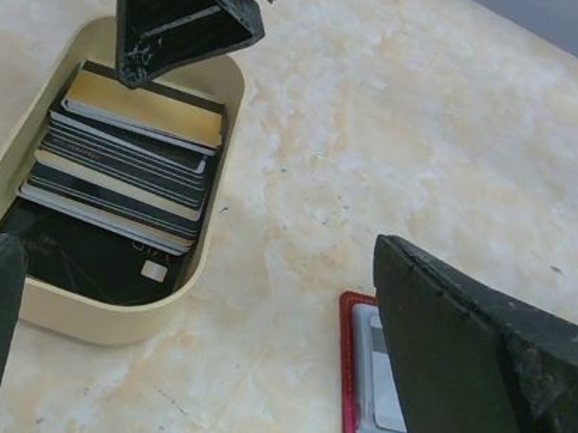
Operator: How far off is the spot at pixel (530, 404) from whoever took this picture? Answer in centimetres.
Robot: 8.7 centimetres
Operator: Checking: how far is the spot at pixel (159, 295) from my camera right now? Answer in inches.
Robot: 10.9 inches
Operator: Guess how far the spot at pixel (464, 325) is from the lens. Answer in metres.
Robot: 0.105 metres
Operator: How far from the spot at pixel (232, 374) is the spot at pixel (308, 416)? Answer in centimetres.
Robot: 3.9 centimetres
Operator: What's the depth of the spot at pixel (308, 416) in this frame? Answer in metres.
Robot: 0.288 metres
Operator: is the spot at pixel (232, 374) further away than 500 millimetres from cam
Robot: no
